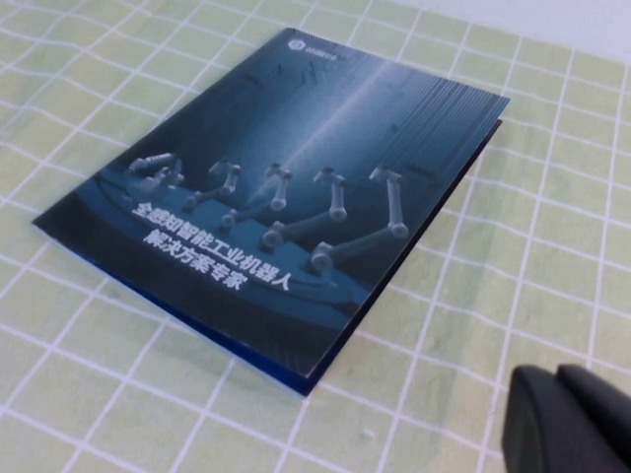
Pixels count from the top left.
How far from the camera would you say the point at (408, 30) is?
about 571mm
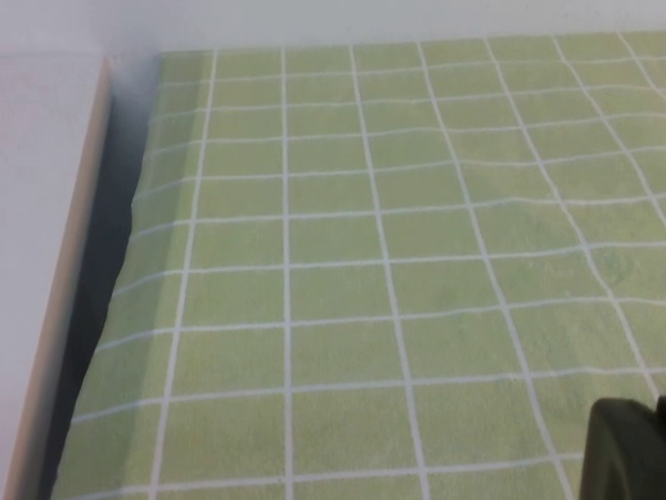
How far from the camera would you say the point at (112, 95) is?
about 582mm
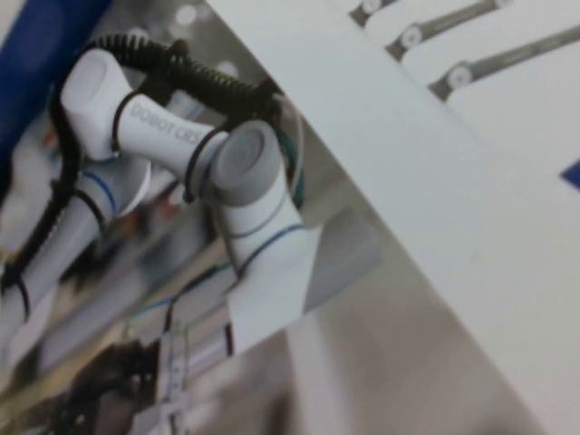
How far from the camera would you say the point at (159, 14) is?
about 154mm
